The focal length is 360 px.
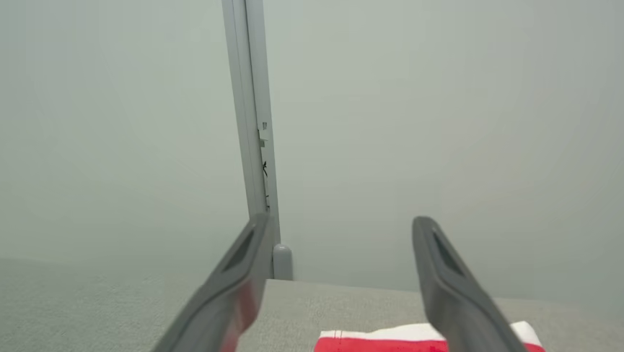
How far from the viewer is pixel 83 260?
90.9 cm

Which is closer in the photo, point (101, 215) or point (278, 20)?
point (278, 20)

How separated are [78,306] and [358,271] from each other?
493mm

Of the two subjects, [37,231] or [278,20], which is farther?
[37,231]

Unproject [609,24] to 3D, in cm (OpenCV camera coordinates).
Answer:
(43.3, -22.3, 48.5)

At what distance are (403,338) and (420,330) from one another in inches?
0.58

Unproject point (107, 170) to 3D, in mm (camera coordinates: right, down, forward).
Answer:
(-433, -9, 795)

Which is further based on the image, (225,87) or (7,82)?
(7,82)

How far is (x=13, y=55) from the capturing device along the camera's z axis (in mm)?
748

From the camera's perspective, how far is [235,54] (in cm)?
64.3

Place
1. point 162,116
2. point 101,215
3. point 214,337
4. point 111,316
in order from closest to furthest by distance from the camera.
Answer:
point 214,337 < point 111,316 < point 162,116 < point 101,215

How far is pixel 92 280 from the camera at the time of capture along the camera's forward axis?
47.1cm

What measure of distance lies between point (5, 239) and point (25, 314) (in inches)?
28.53

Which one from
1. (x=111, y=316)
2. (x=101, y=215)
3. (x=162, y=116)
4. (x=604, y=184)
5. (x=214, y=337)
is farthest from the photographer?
(x=101, y=215)

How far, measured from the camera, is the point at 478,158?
1.960 feet

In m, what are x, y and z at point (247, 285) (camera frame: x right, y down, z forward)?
(-0.015, 0.025, 0.083)

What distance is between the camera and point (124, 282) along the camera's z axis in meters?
0.46

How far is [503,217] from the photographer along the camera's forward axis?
2.037 feet

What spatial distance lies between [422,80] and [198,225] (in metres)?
0.54

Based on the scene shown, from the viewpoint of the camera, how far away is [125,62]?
69.6 centimetres

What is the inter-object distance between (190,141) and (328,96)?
287 millimetres

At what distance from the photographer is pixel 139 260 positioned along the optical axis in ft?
2.85

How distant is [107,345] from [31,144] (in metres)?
0.67
